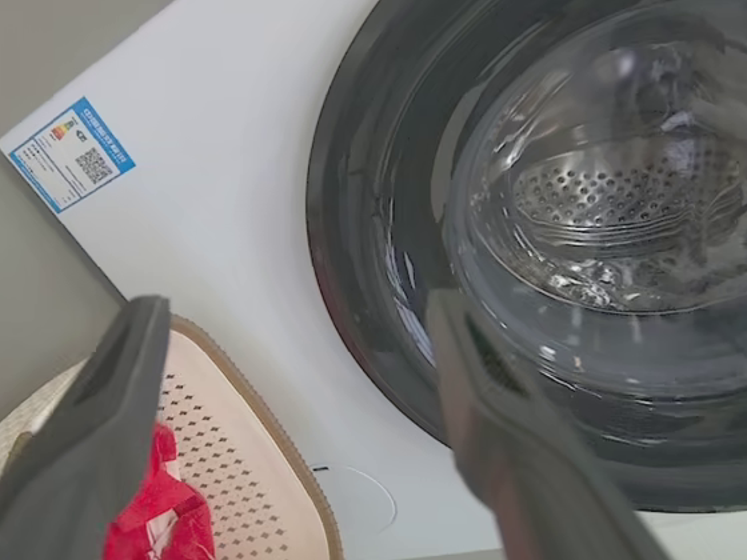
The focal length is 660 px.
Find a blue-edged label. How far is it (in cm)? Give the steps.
Position in the image: (70, 159)
Edge pixels: (47, 127), (95, 189)
Span in the image = sqrt((95 - 47)**2 + (189 - 127)**2) = 78 px
Physical span ~ 6.1 cm
Distance = focal length * physical span / span in the image = 660 * 6.1 / 78 = 51.6 cm
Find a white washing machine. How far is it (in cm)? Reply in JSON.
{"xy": [679, 66], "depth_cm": 40.5}
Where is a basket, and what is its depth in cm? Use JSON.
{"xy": [240, 463], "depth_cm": 55.9}
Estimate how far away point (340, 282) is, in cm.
48.7
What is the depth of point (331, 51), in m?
0.43
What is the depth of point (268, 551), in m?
0.56
